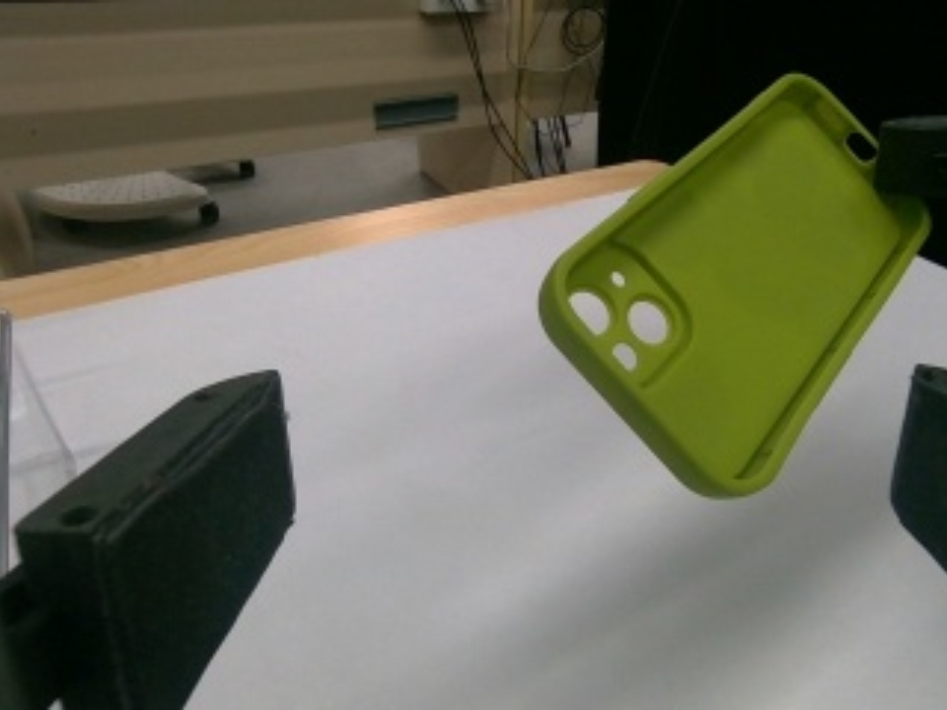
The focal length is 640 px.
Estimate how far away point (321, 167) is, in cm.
213.6
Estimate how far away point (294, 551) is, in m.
0.249
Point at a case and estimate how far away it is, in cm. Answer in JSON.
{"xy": [726, 279], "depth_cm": 18.6}
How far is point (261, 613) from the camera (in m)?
0.227
